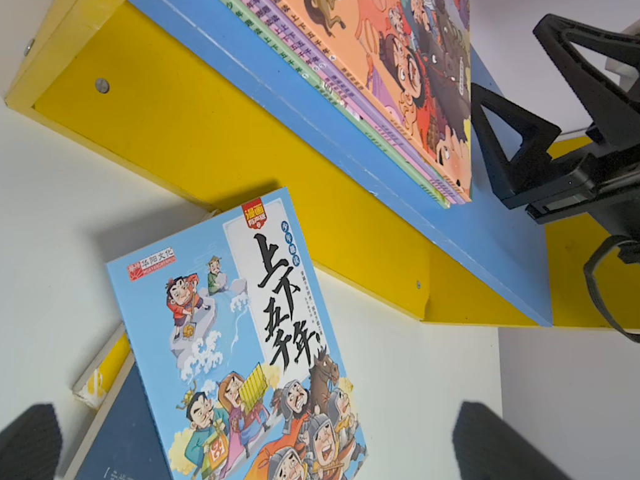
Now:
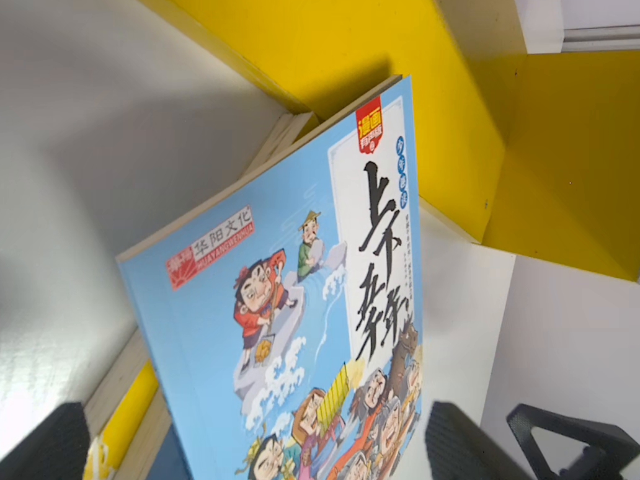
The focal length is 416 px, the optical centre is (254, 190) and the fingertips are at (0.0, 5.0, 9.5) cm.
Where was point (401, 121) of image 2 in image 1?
[283, 213]
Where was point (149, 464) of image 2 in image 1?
[120, 387]
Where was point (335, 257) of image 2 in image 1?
[238, 286]
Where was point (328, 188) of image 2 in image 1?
[226, 245]
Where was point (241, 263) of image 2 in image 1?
[169, 275]
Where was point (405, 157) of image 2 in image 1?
[291, 234]
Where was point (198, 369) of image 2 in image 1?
[147, 330]
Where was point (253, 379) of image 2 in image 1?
[183, 347]
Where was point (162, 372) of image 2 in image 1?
[126, 325]
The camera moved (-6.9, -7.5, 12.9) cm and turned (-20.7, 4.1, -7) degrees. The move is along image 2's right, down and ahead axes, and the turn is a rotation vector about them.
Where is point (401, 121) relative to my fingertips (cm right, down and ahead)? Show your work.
Same point in image 1: (283, 213)
Lens distortion: small
With the camera's turn undone = (283, 213) rotated by (20.7, -4.1, 7) degrees = (260, 61)
Disparity in x = 260 - 401 = -141 px
Pixels from centre = 260 - 254 = 6 px
Depth = (focal length * move right - pixels from centre * move ahead) / disparity = (416 * (-6.9) - 6 * 12.9) / (-141) = (-2870.4 - 77.4) / (-141) = -2947.8 / (-141) = 20.9 cm
Right of the camera ~ 7.4 cm
Down from the camera ~ -3.2 cm
Offset = (right, down, depth) - fingertips = (7.4, -3.2, 20.9) - (0.0, 5.0, 9.5) = (7.4, -8.2, 11.4) cm
Between the fingers? no
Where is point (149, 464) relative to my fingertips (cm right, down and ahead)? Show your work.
Same point in image 1: (120, 387)
Lens distortion: small
With the camera's turn undone = (120, 387) rotated by (20.7, -4.1, 7) degrees = (87, 209)
Disparity in y = 209 - 464 = -255 px
Pixels from centre = 209 - 190 = 19 px
Depth = (focal length * move down - pixels from centre * move ahead) / disparity = (416 * (-7.5) - 19 * 12.9) / (-255) = (-3120 - 245.1) / (-255) = -3365.1 / (-255) = 13.2 cm
Right of the camera ~ -3.3 cm
Down from the camera ~ 8.2 cm
Offset = (right, down, depth) - fingertips = (-3.3, 8.2, 13.2) - (0.0, 5.0, 9.5) = (-3.3, 3.2, 3.7) cm
Between the fingers? no
